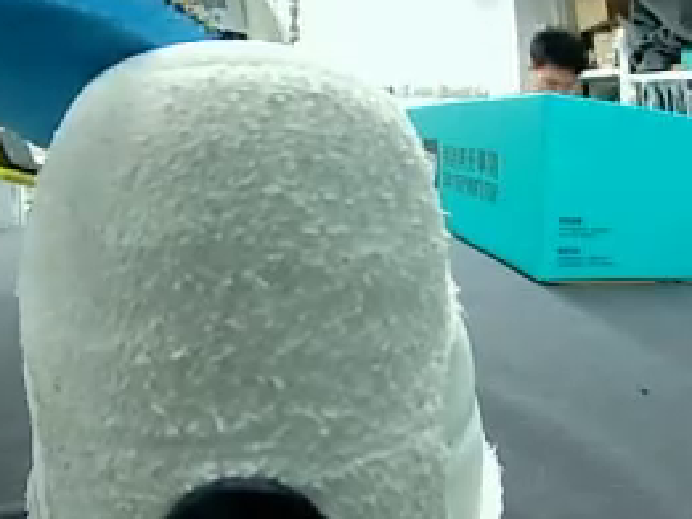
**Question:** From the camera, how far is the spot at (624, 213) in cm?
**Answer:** 39.9 cm

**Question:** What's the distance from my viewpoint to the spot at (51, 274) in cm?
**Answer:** 6.3 cm

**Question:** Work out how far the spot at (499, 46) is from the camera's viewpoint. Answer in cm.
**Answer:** 444.2 cm

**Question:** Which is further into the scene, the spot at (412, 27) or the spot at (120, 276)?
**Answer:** the spot at (412, 27)

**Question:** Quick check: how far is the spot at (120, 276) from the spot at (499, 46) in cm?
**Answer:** 495.2 cm

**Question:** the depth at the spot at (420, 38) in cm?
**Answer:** 437.4 cm

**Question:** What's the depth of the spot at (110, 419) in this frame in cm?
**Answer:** 6.0 cm

